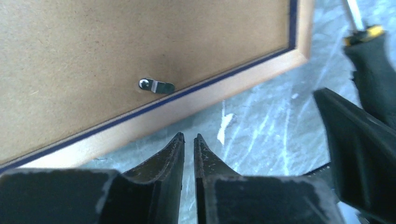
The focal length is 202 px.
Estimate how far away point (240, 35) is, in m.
0.137
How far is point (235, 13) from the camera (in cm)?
12.9
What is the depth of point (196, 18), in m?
0.120
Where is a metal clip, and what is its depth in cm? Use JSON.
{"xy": [157, 86], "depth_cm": 12.5}
